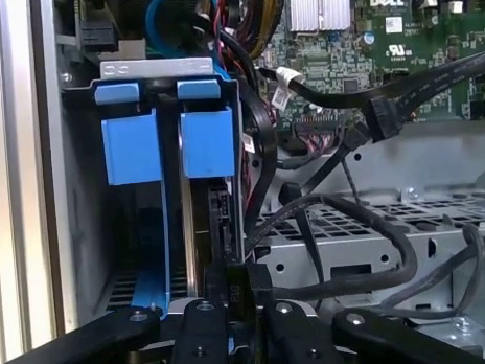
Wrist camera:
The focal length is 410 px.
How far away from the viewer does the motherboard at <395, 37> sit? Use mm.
306 mm from the camera.
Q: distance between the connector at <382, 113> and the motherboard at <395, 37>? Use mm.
roughly 205 mm
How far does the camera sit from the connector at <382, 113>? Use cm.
Looks like 13.5 cm.
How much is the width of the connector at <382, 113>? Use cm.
About 1.0 cm.
